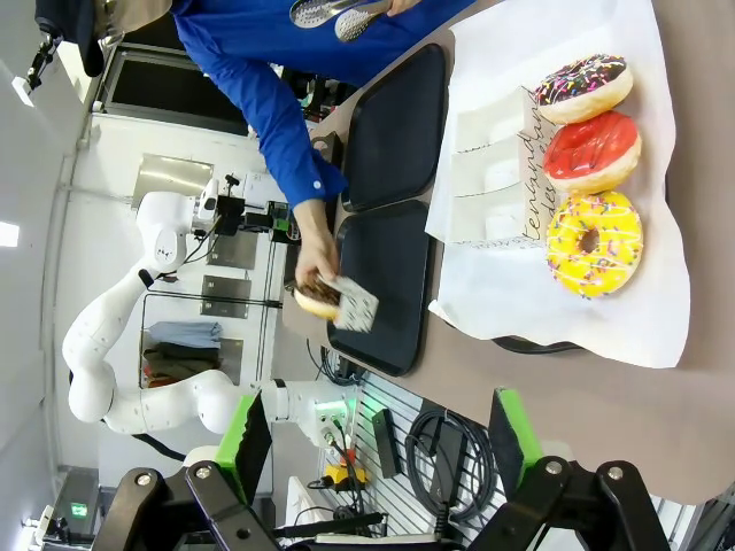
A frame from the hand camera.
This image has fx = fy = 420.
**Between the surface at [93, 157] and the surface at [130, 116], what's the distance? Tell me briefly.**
Looks like 22.9 inches.

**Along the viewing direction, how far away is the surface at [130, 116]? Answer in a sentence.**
The surface at [130, 116] sits about 142.6 inches away.

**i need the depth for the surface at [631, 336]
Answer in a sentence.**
That's 10.9 inches.

